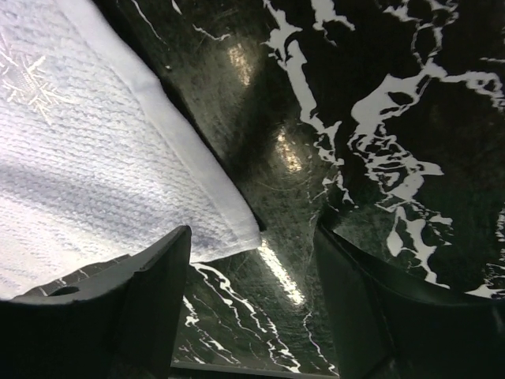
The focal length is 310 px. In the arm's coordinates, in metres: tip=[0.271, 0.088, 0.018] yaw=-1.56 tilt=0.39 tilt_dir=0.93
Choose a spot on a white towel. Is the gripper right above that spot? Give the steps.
White towel: pixel (106, 169)
Where the gripper would land: (256, 222)
Offset right in the picture ≈ -0.083 m
Offset up in the picture ≈ 0.018 m
Picture right, in the arm's axes = (cos(yaw), sin(yaw)) = (cos(-1.56), sin(-1.56)) = (0.011, -1.000)
Picture up, in the arm's axes = (-sin(yaw), cos(yaw)) = (1.000, 0.011)
Move = offset right × picture right + offset up × picture up = -0.083 × (0.011, -1.000) + 0.018 × (1.000, 0.011) = (0.017, 0.083) m
New position = tip + move = (0.271, 0.088) + (0.017, 0.083) = (0.288, 0.171) m
Length of the move = √(0.017² + 0.083²) = 0.085 m
Lined up (within 0.02 m)? 0.085 ≥ 0.02, so no
